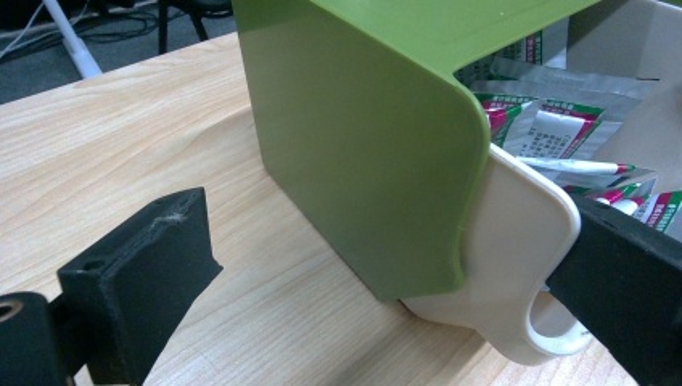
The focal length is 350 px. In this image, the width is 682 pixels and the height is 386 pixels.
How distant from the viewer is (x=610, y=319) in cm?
6.7

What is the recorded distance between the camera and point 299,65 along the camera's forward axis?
0.438 feet

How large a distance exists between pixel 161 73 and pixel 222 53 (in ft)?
0.191

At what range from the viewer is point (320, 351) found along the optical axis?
0.164 metres

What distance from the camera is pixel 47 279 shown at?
0.597 ft

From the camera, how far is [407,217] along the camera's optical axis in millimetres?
120

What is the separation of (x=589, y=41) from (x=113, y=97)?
12.85 inches

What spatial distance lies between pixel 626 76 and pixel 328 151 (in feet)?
0.465

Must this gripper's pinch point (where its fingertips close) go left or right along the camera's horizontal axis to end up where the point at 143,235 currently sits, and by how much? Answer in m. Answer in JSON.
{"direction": "left", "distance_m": 0.048}

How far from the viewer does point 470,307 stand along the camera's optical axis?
0.399 ft

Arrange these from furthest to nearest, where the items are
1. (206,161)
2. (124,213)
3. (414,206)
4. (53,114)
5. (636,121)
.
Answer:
(53,114) → (206,161) → (124,213) → (636,121) → (414,206)

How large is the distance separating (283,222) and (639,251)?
0.172 metres

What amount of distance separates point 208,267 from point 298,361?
0.312 ft

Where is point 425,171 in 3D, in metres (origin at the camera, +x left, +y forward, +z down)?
(-0.024, 0.101, -0.006)

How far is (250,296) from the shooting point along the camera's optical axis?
17.9 cm

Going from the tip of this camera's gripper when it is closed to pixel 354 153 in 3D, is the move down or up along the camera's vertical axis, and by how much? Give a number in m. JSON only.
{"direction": "up", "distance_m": 0.022}

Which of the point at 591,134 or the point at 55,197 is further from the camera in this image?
the point at 55,197

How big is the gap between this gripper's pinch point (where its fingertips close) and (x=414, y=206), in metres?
0.015

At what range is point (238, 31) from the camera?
0.165 metres

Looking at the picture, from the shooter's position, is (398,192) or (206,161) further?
(206,161)

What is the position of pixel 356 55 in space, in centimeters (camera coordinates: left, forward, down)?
(-0.5, 10.4, -4.1)

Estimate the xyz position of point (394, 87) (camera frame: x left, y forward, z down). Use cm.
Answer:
(-1.5, 9.6, -2.9)

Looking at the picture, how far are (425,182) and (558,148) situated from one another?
97mm

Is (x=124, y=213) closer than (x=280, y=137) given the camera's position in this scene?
No

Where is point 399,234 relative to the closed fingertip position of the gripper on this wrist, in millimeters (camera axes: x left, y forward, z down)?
(-12, 16, 8)

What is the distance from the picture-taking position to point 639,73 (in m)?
0.156

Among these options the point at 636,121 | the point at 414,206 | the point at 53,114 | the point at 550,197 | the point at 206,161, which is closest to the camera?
the point at 550,197
